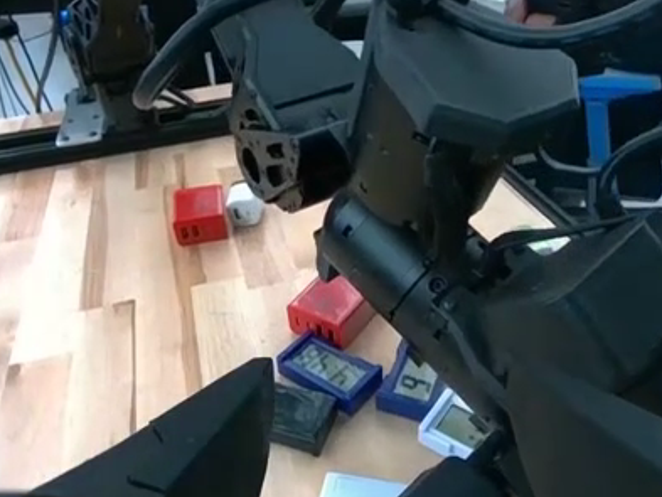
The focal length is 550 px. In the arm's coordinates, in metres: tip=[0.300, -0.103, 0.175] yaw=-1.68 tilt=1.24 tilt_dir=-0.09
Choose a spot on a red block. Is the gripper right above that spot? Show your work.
Red block: pixel (329, 310)
Going straight down, the gripper lands: below the picture
Gap right in the picture: about -0.031 m
Gap up in the picture: about 0.205 m
Picture right, in the arm's axes = (cos(yaw), sin(yaw)) = (cos(-1.68), sin(-1.68)) = (-0.109, -0.994)
Picture up, in the arm's axes = (-sin(yaw), cos(yaw)) = (0.994, -0.109)
Move = gap right * picture right + gap up * picture up = -0.031 * (-0.109, -0.994) + 0.205 * (0.994, -0.109) = (0.207, 0.008) m
Goal = tip + move = (0.300, -0.103) + (0.207, 0.008) = (0.507, -0.095) m
Length of the move = sqrt(0.207^2 + 0.008^2) = 0.207 m
Lined up (within 0.02 m)? 0.207 >= 0.02, so no
